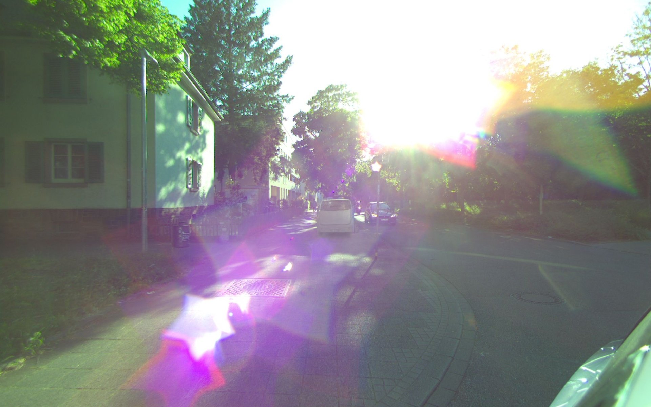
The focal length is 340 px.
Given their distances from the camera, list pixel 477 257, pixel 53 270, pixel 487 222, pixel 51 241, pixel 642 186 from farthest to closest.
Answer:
1. pixel 642 186
2. pixel 487 222
3. pixel 51 241
4. pixel 477 257
5. pixel 53 270

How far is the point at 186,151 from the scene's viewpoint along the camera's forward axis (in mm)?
15405

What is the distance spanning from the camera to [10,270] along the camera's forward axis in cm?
660

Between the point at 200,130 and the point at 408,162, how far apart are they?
25401 mm

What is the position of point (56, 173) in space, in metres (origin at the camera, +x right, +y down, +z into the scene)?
(-9.27, -1.00, 11.48)

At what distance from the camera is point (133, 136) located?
38.0ft

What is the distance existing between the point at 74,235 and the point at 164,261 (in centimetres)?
654

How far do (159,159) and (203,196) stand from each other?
6.72 metres

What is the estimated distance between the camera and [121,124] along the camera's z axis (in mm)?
11555

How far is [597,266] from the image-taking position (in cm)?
761

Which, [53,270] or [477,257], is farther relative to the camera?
[477,257]

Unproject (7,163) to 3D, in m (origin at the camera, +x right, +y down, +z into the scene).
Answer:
(-10.57, -1.27, 11.05)

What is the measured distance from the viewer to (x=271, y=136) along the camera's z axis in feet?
117

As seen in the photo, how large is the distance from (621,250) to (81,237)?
1743 cm

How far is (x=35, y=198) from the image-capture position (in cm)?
1118

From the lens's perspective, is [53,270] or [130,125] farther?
[130,125]

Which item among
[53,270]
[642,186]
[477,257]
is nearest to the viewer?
[53,270]

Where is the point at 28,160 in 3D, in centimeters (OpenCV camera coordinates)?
(-993, -138, 1109)

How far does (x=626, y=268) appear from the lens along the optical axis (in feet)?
24.2

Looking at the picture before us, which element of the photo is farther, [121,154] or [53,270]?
[121,154]

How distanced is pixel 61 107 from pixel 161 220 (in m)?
4.87

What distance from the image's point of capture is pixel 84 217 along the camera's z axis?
37.3 feet

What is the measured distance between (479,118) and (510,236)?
1379cm
